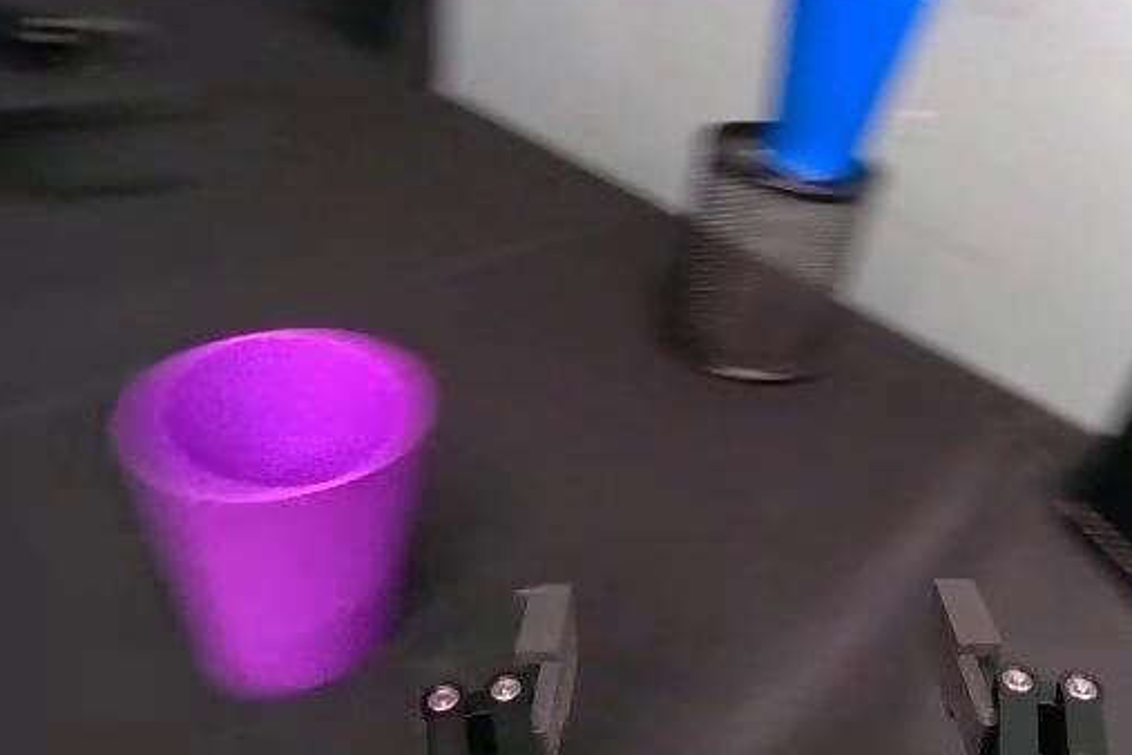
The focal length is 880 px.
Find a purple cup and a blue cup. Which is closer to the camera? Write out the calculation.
Purple cup: pixel (277, 499), depth ~ 17.5 cm
Blue cup: pixel (847, 63), depth ~ 36.1 cm
Depths: 17.5 < 36.1
Closer to the camera: purple cup
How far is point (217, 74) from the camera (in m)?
0.604
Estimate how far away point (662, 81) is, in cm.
87.7
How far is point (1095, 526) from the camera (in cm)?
35.1
